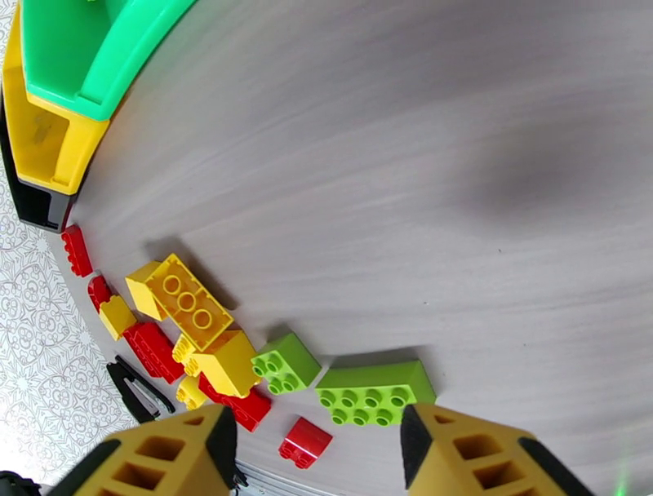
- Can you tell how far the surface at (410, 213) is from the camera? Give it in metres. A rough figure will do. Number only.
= 0.14
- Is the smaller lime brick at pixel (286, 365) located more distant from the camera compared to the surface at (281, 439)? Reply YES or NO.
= NO
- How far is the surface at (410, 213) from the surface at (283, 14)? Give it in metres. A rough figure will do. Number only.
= 0.11
